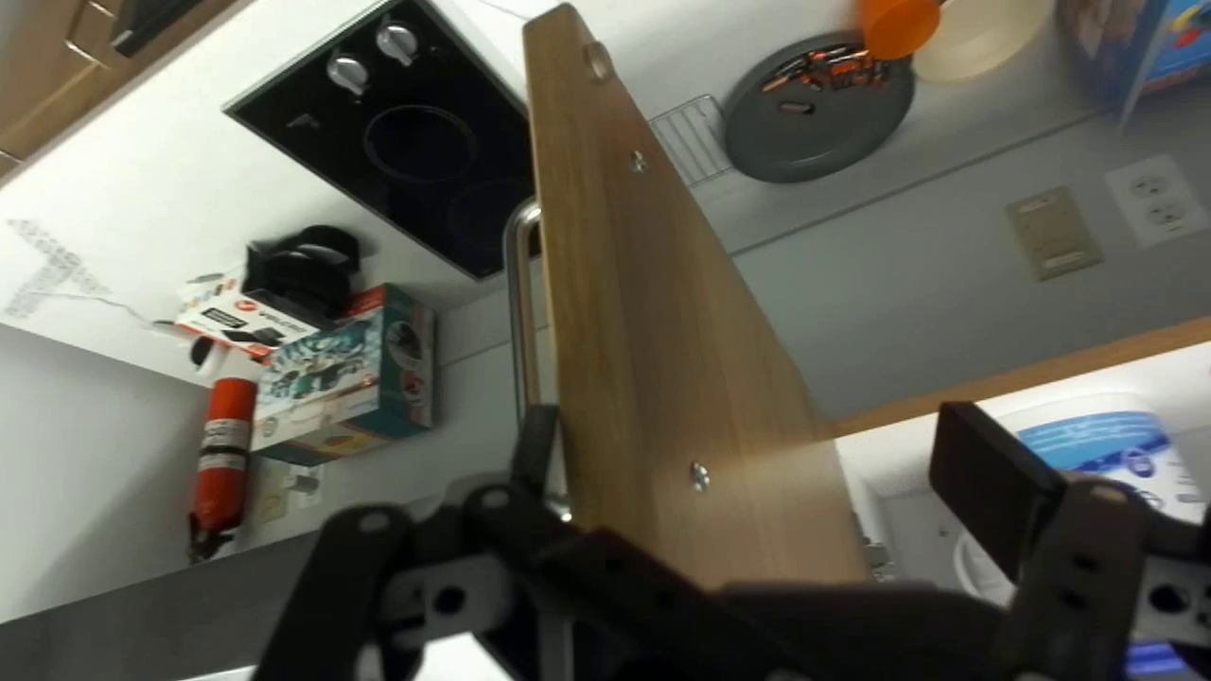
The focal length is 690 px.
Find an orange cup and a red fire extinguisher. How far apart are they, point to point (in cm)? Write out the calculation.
Orange cup: at (894, 29), depth ≈ 73.6 cm
Red fire extinguisher: at (222, 497), depth ≈ 120.9 cm
Difference in the image plane ≈ 114.3 cm
Depth difference = 120.9 − 73.6 = 47.3 cm
Straight-line distance = √(difference in the image plane² + depth difference²) = √(114.3² + 47.3²) = 123.7 cm
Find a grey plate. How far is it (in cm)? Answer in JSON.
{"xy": [795, 156], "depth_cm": 95.4}
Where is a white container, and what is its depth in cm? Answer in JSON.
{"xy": [1107, 445], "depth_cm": 51.9}
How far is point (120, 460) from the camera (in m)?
1.267
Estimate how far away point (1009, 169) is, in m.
0.914
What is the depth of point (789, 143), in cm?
93.6
